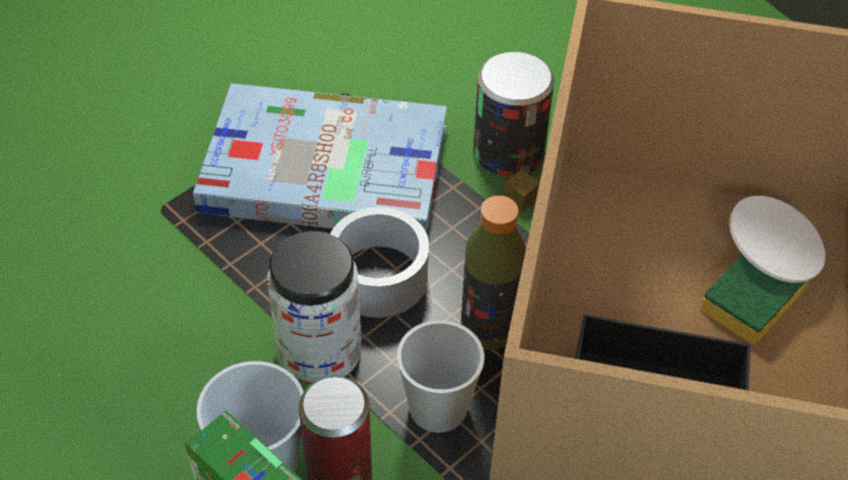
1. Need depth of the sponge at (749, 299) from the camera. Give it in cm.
109.5 centimeters.
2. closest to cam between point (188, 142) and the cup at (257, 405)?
The cup at (257, 405).
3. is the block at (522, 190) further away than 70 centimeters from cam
Yes.
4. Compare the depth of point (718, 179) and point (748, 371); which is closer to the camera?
Point (748, 371).
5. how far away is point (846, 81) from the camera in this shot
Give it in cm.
107.5 centimeters.
